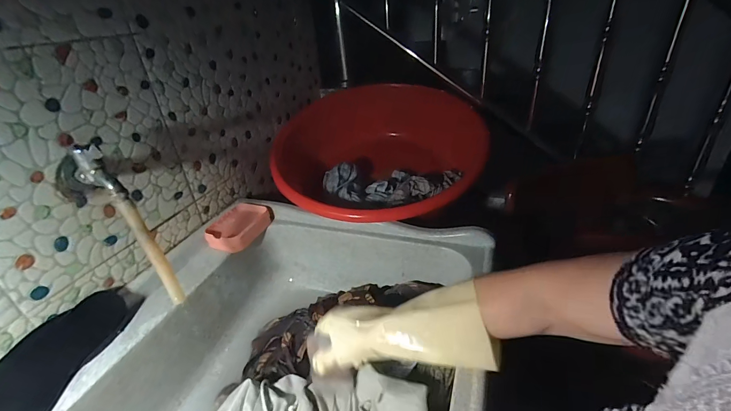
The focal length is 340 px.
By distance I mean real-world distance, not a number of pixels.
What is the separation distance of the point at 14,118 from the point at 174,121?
221 mm

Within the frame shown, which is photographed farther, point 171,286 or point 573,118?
point 573,118

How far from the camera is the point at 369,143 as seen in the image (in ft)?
3.307

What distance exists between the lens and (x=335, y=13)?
111.2cm

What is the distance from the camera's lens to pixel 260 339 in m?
0.660

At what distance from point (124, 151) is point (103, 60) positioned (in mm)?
132

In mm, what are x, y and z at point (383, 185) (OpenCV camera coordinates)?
(44, -47, 828)

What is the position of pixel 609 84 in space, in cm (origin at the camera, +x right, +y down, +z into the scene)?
(81.9, -40.7, 114.6)

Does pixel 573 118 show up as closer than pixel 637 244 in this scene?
No

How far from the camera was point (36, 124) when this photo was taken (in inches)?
16.83

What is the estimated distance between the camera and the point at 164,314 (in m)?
0.537

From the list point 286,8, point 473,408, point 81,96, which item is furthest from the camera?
point 286,8

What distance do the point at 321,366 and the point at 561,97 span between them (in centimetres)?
136.1

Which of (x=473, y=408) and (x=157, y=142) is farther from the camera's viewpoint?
(x=157, y=142)

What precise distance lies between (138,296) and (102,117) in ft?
0.929

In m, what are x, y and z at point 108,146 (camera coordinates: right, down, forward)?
(-0.384, -0.088, 0.511)

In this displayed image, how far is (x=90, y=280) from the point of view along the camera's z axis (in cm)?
51.0

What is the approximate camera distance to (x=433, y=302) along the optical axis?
1.391 ft

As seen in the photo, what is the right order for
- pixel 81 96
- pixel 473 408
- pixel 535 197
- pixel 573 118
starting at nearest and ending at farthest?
pixel 473 408 < pixel 81 96 < pixel 535 197 < pixel 573 118

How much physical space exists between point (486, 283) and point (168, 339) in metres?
0.494

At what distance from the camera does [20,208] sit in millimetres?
423

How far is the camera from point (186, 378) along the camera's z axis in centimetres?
57.9

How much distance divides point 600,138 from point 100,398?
1659 mm
